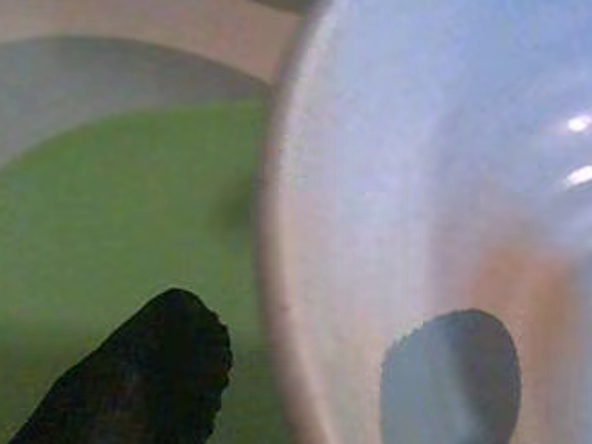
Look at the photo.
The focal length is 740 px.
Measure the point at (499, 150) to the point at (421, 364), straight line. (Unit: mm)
Close to 41 millimetres.
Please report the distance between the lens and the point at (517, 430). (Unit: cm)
Roughly 11.1 centimetres.
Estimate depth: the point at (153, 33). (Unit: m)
Maybe 0.241 metres.
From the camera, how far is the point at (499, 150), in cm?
12.3 centimetres.
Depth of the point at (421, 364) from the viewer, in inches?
4.1 inches or so.
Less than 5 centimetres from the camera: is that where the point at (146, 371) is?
nope
